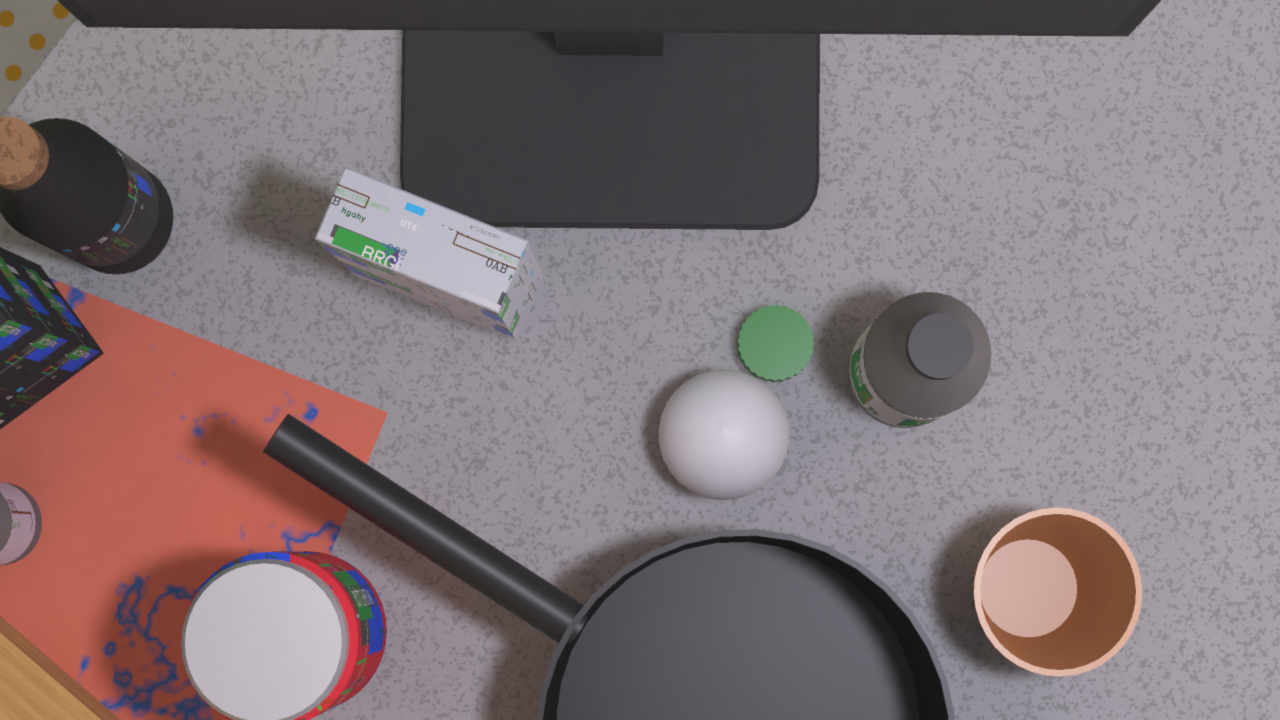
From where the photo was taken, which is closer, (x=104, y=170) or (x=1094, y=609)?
(x=104, y=170)

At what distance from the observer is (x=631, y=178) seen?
4.387 feet

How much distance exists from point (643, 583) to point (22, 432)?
33.5 cm

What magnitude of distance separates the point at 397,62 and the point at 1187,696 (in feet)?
1.74

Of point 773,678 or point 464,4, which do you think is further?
point 773,678

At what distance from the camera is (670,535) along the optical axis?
133.3 centimetres

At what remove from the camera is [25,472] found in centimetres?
133.8

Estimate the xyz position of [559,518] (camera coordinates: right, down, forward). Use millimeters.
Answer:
(-42, 83, 1335)

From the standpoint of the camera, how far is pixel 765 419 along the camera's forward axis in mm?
1278

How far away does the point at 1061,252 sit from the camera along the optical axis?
1.34m

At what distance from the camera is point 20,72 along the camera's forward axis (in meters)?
2.01

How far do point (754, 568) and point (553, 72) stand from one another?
0.28 metres

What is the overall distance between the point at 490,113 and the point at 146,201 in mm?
187

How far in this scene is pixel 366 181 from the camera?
118.2 cm

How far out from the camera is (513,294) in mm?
1216

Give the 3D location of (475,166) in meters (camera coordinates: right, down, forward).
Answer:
(-0.086, -0.101, 1.338)
